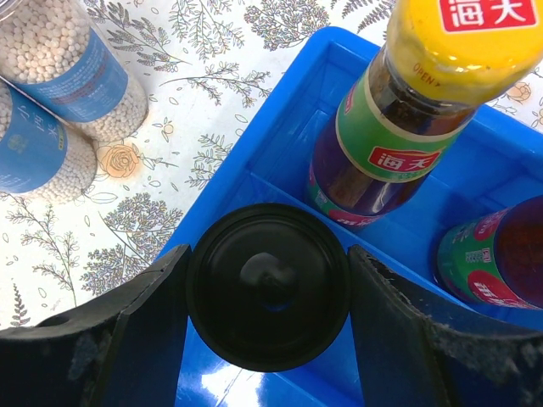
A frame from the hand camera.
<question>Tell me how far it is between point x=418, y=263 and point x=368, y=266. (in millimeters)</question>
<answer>157</answer>
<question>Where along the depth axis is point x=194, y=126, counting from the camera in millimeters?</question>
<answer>282</answer>
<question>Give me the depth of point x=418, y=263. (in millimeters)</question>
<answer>251</answer>
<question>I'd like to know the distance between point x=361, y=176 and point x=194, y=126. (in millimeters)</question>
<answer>179</answer>
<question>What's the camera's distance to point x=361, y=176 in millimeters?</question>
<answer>137</answer>
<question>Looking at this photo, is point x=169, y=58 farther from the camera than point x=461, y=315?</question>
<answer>yes</answer>
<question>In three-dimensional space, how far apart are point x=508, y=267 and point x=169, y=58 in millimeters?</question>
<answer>272</answer>
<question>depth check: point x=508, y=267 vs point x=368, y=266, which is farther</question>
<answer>point x=508, y=267</answer>
